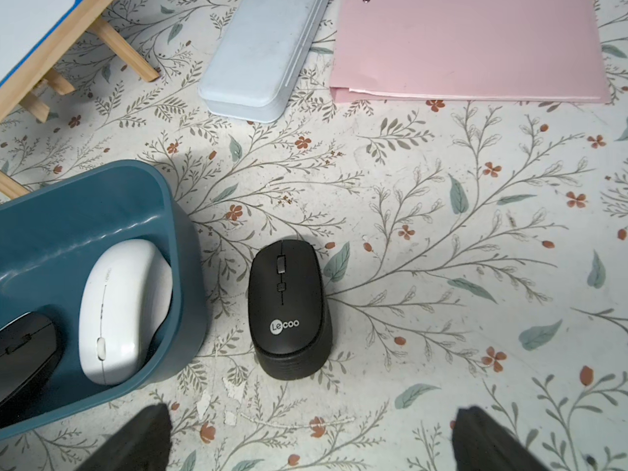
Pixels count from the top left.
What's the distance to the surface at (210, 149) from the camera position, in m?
The surface at (210, 149) sits about 0.340 meters away.
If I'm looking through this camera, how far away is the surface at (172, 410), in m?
That's 0.254 meters.
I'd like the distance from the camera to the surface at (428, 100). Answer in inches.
Roughly 12.1 inches.
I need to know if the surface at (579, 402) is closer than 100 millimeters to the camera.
no
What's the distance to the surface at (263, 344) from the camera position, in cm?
I'd say 23.0 centimeters.
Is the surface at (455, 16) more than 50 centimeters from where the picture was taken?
no
